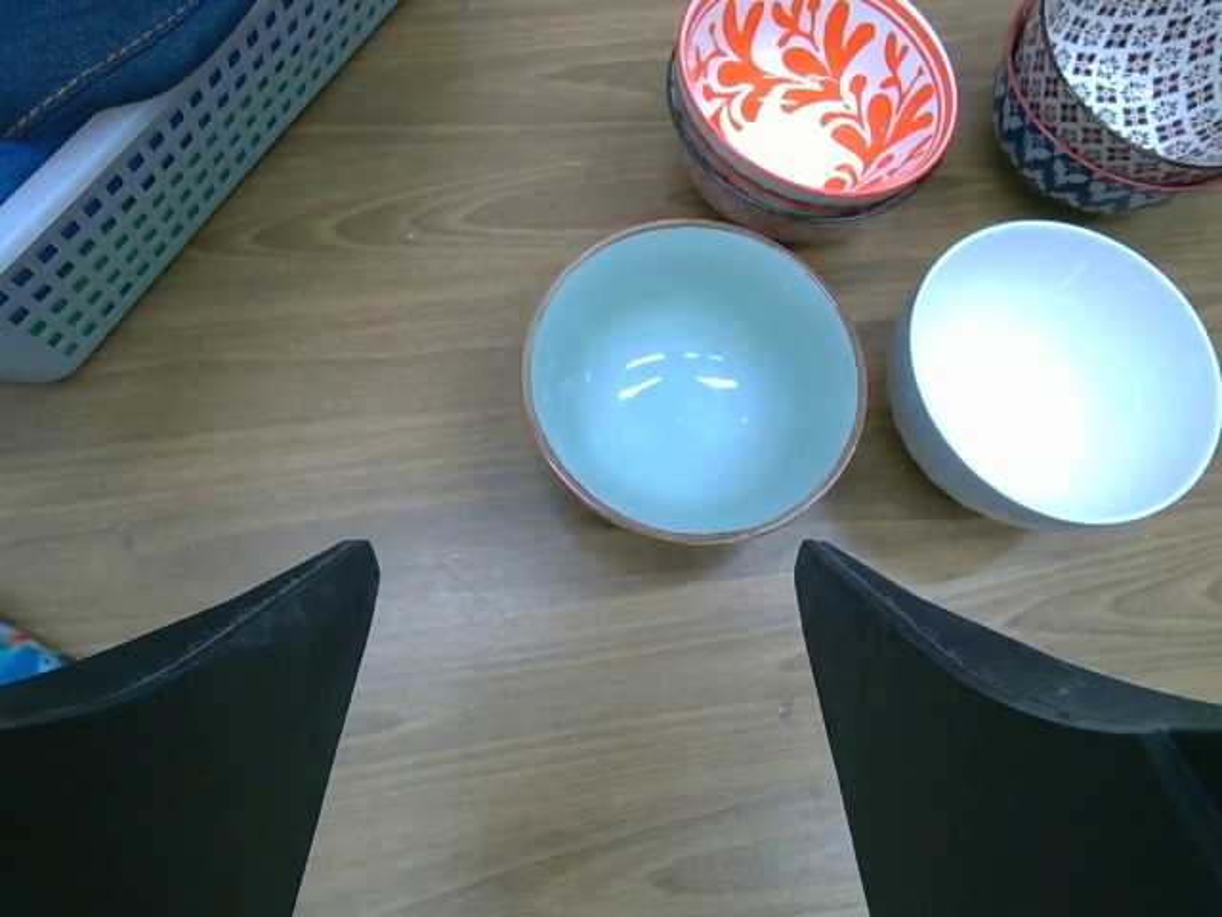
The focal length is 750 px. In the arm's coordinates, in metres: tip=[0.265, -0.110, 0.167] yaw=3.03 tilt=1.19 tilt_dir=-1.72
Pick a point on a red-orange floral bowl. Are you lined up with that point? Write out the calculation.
Red-orange floral bowl: pixel (812, 86)
Going straight down, the gripper lands at: (570, 635)
Offset right in the picture ≈ 0.103 m
Offset up in the picture ≈ 0.236 m
Picture right, in the arm's axes = (cos(yaw), sin(yaw)) = (cos(3.03), sin(3.03)) = (-0.994, 0.111)
Picture up, in the arm's axes = (-sin(yaw), cos(yaw)) = (-0.111, -0.994)
Move = offset right × picture right + offset up × picture up = 0.103 × (-0.994, 0.111) + 0.236 × (-0.111, -0.994) = (-0.129, -0.223) m
Target = tip + move = (0.265, -0.110) + (-0.129, -0.223) = (0.136, -0.333) m
Distance to move = √((-0.129)² + (-0.223)²) = 0.258 m
Lined up (within 0.02 m)? 0.258 ≥ 0.02, so no
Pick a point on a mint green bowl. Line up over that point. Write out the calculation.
Mint green bowl: pixel (692, 383)
Going straight down, the gripper lands at: (570, 635)
Offset right in the picture ≈ 0.046 m
Offset up in the picture ≈ 0.096 m
Picture right, in the arm's axes = (cos(yaw), sin(yaw)) = (cos(3.03), sin(3.03)) = (-0.994, 0.111)
Picture up, in the arm's axes = (-sin(yaw), cos(yaw)) = (-0.111, -0.994)
Move = offset right × picture right + offset up × picture up = 0.046 × (-0.994, 0.111) + 0.096 × (-0.111, -0.994) = (-0.056, -0.090) m
Target = tip + move = (0.265, -0.110) + (-0.056, -0.090) = (0.209, -0.200) m
Distance to move = √((-0.056)² + (-0.090)²) = 0.106 m
Lined up before moving (within 0.02 m)? 0.106 ≥ 0.02, so no
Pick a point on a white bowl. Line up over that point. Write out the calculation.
White bowl: pixel (1060, 373)
Going straight down, the gripper lands at: (570, 635)
Offset right in the picture ≈ 0.197 m
Offset up in the picture ≈ 0.102 m
Picture right, in the arm's axes = (cos(yaw), sin(yaw)) = (cos(3.03), sin(3.03)) = (-0.994, 0.111)
Picture up, in the arm's axes = (-sin(yaw), cos(yaw)) = (-0.111, -0.994)
Move = offset right × picture right + offset up × picture up = 0.197 × (-0.994, 0.111) + 0.102 × (-0.111, -0.994) = (-0.207, -0.080) m
Target = tip + move = (0.265, -0.110) + (-0.207, -0.080) = (0.058, -0.190) m
Distance to move = √((-0.207)² + (-0.080)²) = 0.222 m
Lined up before moving (within 0.02 m)? 0.222 ≥ 0.02, so no
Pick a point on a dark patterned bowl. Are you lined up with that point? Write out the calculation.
Dark patterned bowl: pixel (1127, 86)
Going straight down, the gripper lands at: (570, 635)
Offset right in the picture ≈ 0.261 m
Offset up in the picture ≈ 0.253 m
Picture right, in the arm's axes = (cos(yaw), sin(yaw)) = (cos(3.03), sin(3.03)) = (-0.994, 0.111)
Picture up, in the arm's axes = (-sin(yaw), cos(yaw)) = (-0.111, -0.994)
Move = offset right × picture right + offset up × picture up = 0.261 × (-0.994, 0.111) + 0.253 × (-0.111, -0.994) = (-0.288, -0.223) m
Target = tip + move = (0.265, -0.110) + (-0.288, -0.223) = (-0.023, -0.333) m
Distance to move = √((-0.288)² + (-0.223)²) = 0.364 m
Lined up (within 0.02 m)? 0.364 ≥ 0.02, so no
